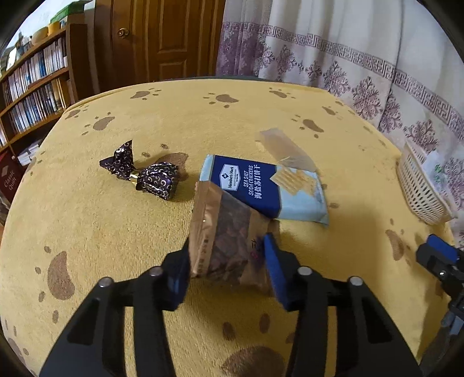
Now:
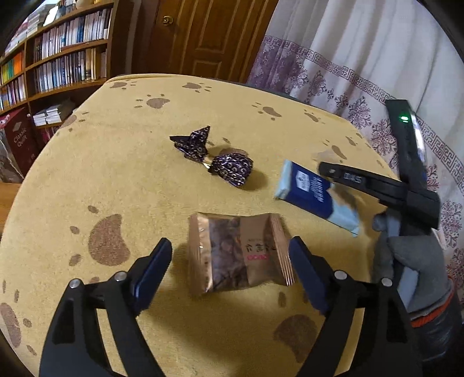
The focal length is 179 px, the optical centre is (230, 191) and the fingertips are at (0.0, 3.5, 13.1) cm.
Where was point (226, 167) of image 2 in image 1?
[147, 182]
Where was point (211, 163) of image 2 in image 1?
[137, 180]
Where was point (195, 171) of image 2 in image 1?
[127, 191]
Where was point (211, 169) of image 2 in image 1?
[139, 187]
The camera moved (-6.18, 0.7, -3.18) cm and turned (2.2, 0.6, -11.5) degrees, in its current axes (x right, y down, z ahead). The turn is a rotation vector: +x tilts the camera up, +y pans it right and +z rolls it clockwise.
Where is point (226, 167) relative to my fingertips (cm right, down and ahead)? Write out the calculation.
Same point in image 1: (147, 182)
Lens distortion: small
Without the rotation = (147, 182) rotated by (-2.2, -0.6, 11.5) degrees = (148, 172)
Disparity in x = 148 - 226 = -78 px
Pixels from centre = 148 - 230 = -82 px
Depth = (focal length · move right - pixels from centre · move ahead) / disparity = (179 · (-6.18) - (-82) · (-3.18)) / (-78) = (-1106.22 - 260.76) / (-78) = -1366.98 / (-78) = 17.5 cm
Right of the camera = (x - centre x) · depth / focal length = (226 - 230) · 17.5 / 179 = -0.4 cm
Down from the camera = (y - centre y) · depth / focal length = (167 - 191) · 17.5 / 179 = -2.3 cm
Offset = (right, down, depth) - fingertips = (-0.4, -2.3, 17.5) - (0.0, 3.5, 13.1) = (-0.4, -5.8, 4.4) cm
Between the fingers? no
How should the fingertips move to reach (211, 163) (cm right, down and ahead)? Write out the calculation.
Same point in image 1: (137, 180)
Lens distortion: too large to triangulate
Depth by eye ≈ 17.3 cm
Right of the camera = (x - centre x) · depth / focal length = (211 - 230) · 17.3 / 179 = -1.8 cm
Down from the camera = (y - centre y) · depth / focal length = (163 - 191) · 17.3 / 179 = -2.7 cm
Offset = (right, down, depth) - fingertips = (-1.8, -2.7, 17.3) - (0.0, 3.5, 13.1) = (-1.8, -6.2, 4.2) cm
Between the fingers? no
